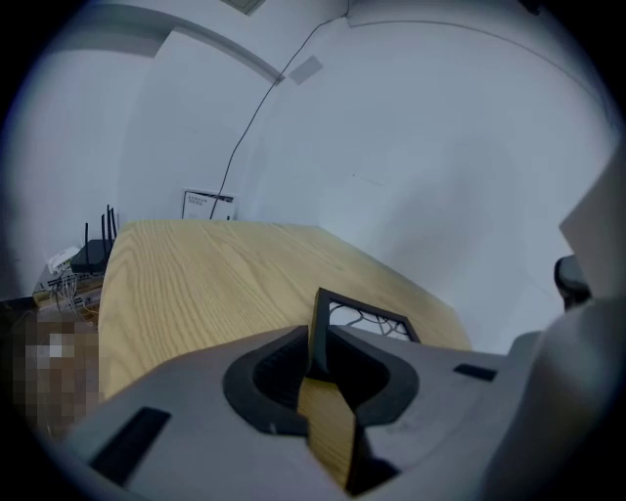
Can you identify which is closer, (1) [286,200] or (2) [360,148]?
(2) [360,148]

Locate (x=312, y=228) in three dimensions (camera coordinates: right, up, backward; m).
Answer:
(-0.008, 0.079, -0.534)

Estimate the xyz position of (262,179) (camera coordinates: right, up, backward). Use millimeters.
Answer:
(-304, 413, -786)

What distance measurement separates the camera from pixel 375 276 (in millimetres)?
347

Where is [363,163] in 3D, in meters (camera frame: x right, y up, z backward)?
(0.180, 0.321, -0.488)

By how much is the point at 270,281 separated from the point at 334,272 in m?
0.135

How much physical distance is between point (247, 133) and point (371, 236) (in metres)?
0.849

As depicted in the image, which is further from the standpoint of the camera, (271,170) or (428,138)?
(271,170)

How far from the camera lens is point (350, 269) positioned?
1.072ft

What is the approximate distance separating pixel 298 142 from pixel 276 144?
0.556 ft

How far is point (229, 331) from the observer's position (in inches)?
4.03

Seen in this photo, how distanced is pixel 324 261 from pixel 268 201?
0.618 metres

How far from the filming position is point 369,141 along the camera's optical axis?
0.462 m

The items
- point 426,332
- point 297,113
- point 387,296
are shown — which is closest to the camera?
point 426,332

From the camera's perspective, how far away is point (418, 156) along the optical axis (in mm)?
380

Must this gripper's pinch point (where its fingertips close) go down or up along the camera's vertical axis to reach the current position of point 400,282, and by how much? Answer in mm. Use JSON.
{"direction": "down", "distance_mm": 39}

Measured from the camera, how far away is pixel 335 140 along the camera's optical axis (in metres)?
0.531

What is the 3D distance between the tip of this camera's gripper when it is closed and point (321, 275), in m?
0.142

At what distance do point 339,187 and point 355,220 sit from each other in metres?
0.148

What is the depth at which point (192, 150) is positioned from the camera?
19.77 inches

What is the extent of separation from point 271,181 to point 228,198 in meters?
0.297

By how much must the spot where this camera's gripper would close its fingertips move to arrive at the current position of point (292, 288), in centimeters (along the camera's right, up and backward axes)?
(-3.7, 0.3, -8.0)

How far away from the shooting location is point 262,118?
0.659 metres

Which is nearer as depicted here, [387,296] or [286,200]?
[387,296]

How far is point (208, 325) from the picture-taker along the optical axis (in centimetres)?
9.8

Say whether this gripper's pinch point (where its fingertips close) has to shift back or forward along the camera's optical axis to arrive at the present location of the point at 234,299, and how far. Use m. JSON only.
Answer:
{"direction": "forward", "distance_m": 0.023}

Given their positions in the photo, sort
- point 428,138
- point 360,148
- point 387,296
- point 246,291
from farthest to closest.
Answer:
point 360,148, point 428,138, point 387,296, point 246,291
